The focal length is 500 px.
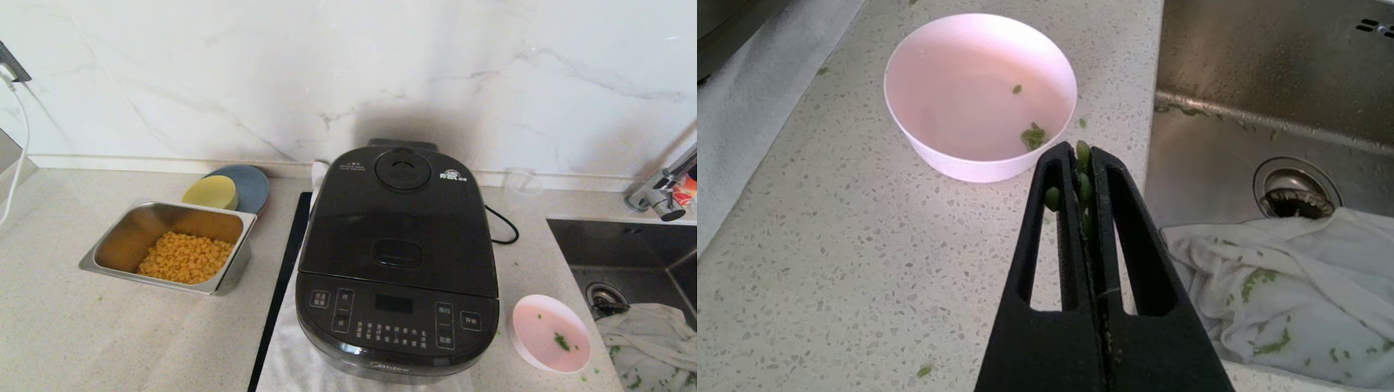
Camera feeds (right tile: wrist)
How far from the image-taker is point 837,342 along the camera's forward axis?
10.54 inches

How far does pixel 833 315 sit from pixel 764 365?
0.040 meters

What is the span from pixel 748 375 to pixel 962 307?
0.371 feet

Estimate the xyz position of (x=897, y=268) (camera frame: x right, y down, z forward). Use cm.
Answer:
(-8.7, 4.2, 29.4)

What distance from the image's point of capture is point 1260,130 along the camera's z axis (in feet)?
2.270

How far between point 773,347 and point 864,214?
0.293 ft

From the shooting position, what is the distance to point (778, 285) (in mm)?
277

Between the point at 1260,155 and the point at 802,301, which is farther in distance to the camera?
the point at 1260,155

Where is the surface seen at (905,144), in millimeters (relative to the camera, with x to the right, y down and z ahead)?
(-96, -36, 338)

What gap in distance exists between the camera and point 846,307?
278mm

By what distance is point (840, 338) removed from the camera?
269 millimetres

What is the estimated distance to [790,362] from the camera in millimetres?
260

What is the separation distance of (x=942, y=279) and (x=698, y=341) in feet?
0.425

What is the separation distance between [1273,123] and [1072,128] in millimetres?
447

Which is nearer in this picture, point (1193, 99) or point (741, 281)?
point (741, 281)

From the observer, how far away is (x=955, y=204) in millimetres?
323

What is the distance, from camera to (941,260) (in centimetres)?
30.2

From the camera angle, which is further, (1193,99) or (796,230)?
(1193,99)

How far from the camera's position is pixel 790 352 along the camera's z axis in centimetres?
26.2

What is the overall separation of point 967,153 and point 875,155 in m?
0.061

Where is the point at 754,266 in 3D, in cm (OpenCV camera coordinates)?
(-16.5, 4.0, 28.0)
